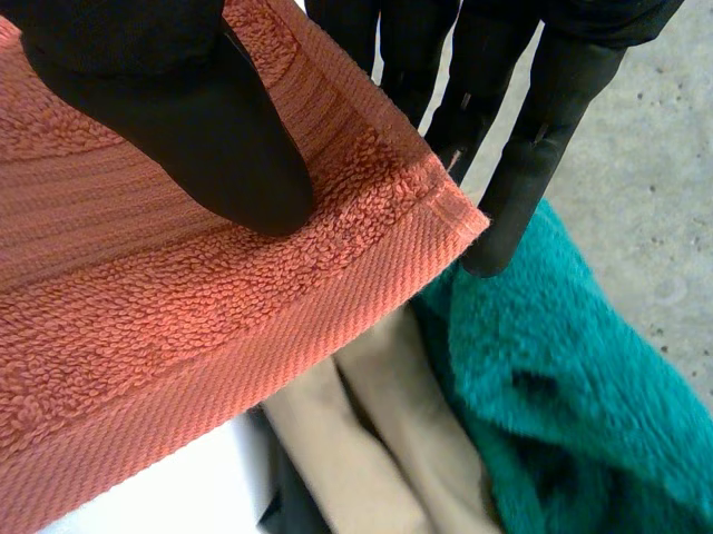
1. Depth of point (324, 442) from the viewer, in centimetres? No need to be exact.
It's about 18 centimetres away.
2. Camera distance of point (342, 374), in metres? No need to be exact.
About 0.20 metres from the camera.
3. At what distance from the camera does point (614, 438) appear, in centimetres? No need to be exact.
The depth is 12 centimetres.
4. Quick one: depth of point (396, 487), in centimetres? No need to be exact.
It's about 18 centimetres away.
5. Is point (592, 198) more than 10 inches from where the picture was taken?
yes
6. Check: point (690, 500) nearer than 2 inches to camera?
no
